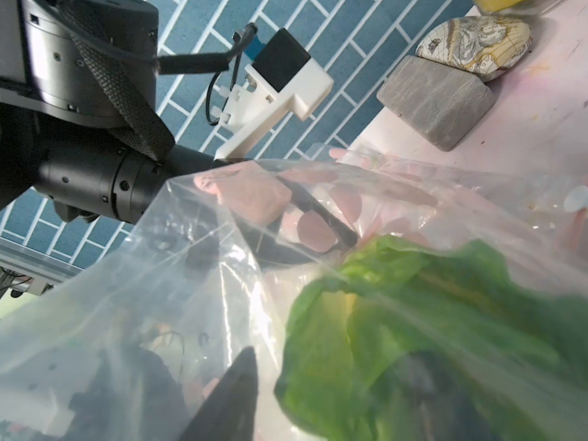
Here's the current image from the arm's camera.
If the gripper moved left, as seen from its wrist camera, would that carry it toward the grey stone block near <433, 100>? no
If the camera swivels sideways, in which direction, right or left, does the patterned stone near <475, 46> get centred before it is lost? right
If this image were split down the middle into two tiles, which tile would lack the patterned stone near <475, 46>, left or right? left
